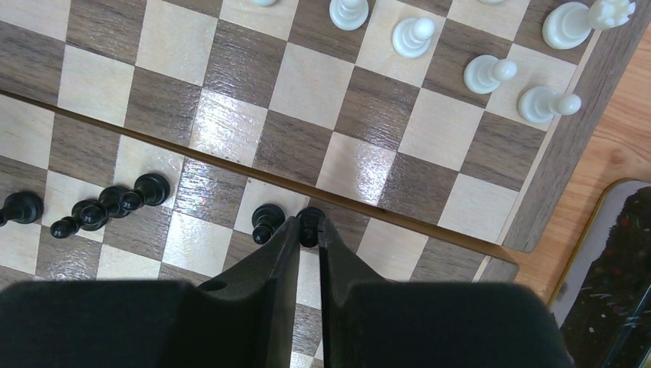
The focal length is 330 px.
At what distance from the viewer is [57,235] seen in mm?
139

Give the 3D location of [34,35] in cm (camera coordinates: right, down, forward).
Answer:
(-12.4, -6.3, 14.2)

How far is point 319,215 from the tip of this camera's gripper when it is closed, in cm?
1.0

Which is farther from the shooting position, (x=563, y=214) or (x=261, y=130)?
(x=563, y=214)

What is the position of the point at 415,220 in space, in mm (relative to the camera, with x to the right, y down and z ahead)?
(46, 19, 162)

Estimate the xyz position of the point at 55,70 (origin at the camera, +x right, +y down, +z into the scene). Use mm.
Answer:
(-118, -50, 145)

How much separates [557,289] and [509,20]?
15.7 centimetres

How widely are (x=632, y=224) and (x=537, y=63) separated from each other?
96mm

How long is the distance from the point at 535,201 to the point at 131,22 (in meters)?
0.199

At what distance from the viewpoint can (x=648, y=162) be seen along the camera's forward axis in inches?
7.01

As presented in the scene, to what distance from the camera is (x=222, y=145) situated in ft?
0.496

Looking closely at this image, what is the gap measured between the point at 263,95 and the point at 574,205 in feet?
0.592

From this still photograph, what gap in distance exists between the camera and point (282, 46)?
0.141 meters

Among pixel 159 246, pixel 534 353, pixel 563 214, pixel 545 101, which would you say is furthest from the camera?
pixel 563 214

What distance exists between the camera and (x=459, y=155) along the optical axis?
0.495 feet

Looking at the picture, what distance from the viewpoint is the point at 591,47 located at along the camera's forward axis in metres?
0.140

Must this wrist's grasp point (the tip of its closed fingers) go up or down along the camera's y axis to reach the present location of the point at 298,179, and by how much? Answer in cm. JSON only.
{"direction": "up", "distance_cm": 2.1}

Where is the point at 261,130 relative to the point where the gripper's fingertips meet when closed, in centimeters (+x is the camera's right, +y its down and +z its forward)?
(-2.2, -4.3, 0.1)

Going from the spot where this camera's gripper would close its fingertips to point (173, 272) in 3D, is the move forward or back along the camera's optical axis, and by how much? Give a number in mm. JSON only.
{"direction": "forward", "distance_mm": 20}

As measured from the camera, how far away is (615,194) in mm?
175

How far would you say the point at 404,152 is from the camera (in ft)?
0.495

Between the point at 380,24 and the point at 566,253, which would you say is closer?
the point at 380,24

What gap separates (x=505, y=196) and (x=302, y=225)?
0.097 m

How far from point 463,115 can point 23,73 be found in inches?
7.73

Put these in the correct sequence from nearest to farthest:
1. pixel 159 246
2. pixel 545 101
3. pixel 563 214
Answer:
pixel 545 101 < pixel 159 246 < pixel 563 214

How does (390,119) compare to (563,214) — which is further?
(563,214)

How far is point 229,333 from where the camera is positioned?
0.164ft
